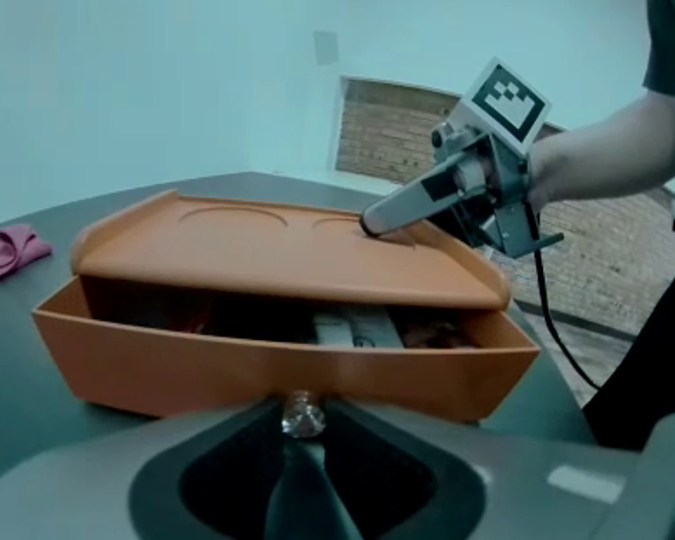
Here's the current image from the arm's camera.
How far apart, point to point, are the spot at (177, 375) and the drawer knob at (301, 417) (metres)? 0.058 m
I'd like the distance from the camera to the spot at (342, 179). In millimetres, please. 1167 mm
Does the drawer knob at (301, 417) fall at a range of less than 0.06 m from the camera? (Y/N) N
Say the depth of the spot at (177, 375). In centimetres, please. 10.0 cm
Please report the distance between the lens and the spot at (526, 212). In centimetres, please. 19.7 cm
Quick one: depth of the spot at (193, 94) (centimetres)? 60.3 cm
